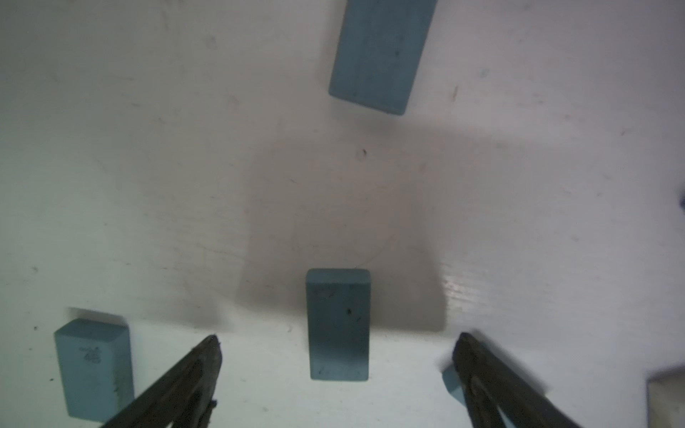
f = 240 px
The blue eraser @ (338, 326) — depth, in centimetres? 9.4 centimetres
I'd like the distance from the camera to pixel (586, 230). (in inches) 3.4 inches
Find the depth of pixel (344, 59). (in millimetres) 70 millimetres
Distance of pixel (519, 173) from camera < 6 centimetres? no
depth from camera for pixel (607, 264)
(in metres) 0.091 metres
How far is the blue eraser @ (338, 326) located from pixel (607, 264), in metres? 0.105 metres
